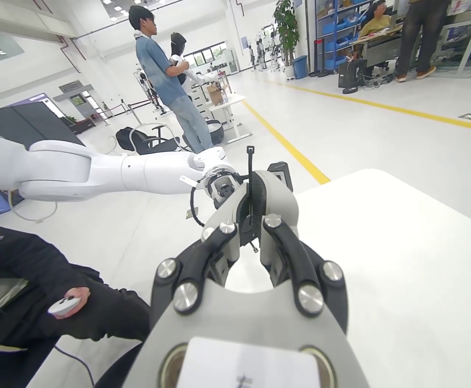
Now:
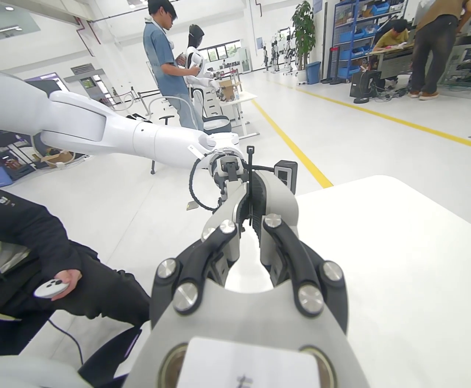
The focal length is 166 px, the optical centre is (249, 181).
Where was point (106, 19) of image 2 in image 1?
[89, 34]
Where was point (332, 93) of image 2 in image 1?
[321, 86]
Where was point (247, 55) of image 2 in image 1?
[233, 56]
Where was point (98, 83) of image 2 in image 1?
[87, 99]
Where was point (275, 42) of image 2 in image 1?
[260, 40]
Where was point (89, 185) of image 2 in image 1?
[87, 203]
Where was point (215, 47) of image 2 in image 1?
[201, 51]
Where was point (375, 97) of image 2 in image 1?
[363, 86]
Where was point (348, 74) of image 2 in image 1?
[335, 65]
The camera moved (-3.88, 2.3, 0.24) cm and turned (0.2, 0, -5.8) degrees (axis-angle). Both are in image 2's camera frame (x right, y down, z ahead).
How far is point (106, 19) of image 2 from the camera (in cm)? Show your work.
Match in image 1: (89, 34)
Lens distortion: small
With the camera's turn undone = (89, 34) rotated by (-0.2, 0, 5.8) degrees = (105, 20)
Disparity in x = 105 - 106 = -1 px, too small to triangulate
Depth: about 489.5 cm
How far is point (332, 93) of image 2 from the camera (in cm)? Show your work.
Match in image 1: (321, 86)
Lens distortion: small
With the camera's turn undone = (321, 86) rotated by (-0.2, 0, 5.8) degrees = (330, 95)
Disparity in x = 330 - 332 = -2 px, too small to triangulate
Depth: about 370.6 cm
